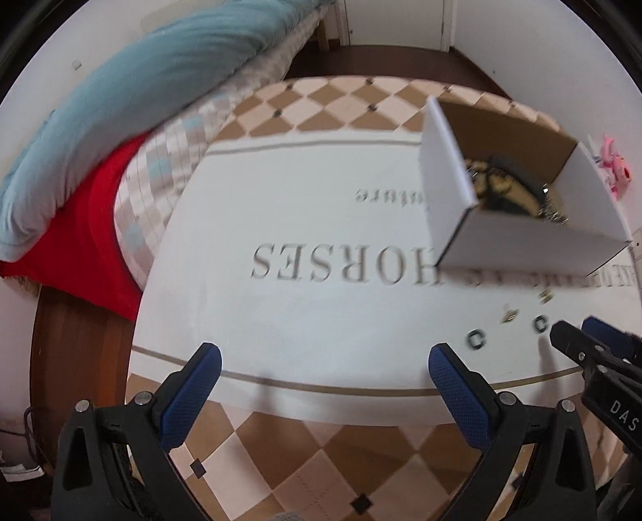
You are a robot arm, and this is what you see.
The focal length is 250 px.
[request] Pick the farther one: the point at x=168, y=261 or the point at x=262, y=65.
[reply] The point at x=262, y=65.
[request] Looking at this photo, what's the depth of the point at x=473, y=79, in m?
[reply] About 1.142 m.
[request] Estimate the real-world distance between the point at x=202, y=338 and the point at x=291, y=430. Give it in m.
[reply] About 0.093 m.
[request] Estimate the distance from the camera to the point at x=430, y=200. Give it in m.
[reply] About 0.182 m.
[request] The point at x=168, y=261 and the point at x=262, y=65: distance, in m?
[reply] About 0.464 m.
